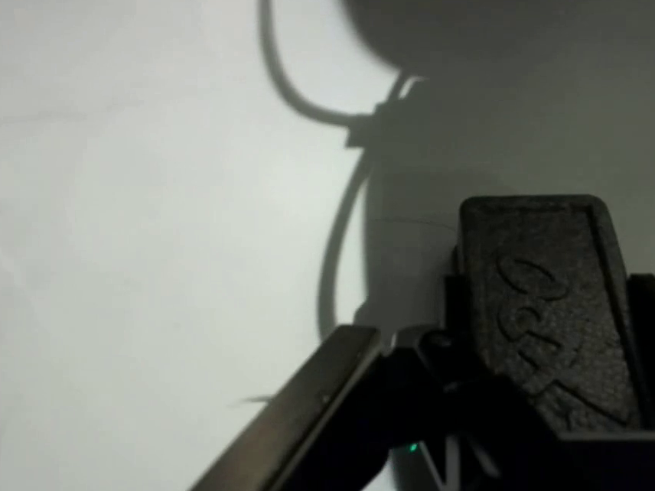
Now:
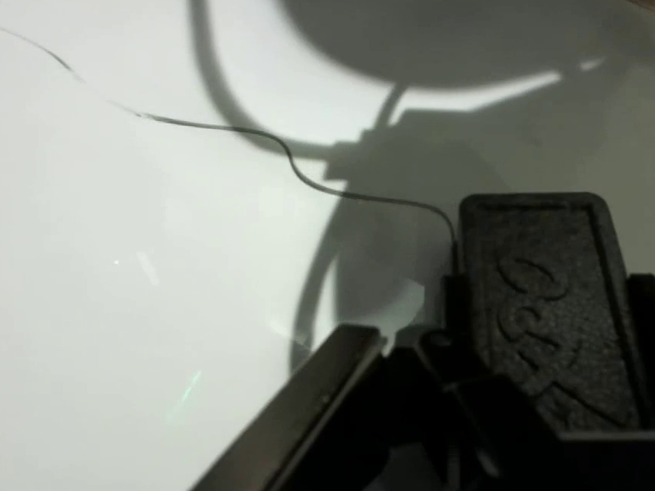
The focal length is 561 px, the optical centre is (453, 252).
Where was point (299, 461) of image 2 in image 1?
on the gripper
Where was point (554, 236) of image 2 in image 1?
moved
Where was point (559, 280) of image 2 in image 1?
moved
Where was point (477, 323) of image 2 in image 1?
on the gripper
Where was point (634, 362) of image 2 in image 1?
on the gripper
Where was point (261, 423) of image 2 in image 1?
on the gripper
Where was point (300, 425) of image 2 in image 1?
on the gripper
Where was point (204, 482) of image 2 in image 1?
on the gripper
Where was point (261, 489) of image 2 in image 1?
on the gripper
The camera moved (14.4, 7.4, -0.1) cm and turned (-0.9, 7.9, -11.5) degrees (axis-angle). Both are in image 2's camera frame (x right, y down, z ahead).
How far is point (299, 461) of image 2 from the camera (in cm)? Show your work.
In image 1: it moves with the camera, so can't triangulate
Estimated depth ~ 8.6 cm
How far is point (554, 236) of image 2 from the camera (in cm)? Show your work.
In image 1: it moved, so can't triangulate
Estimated depth ~ 17.7 cm
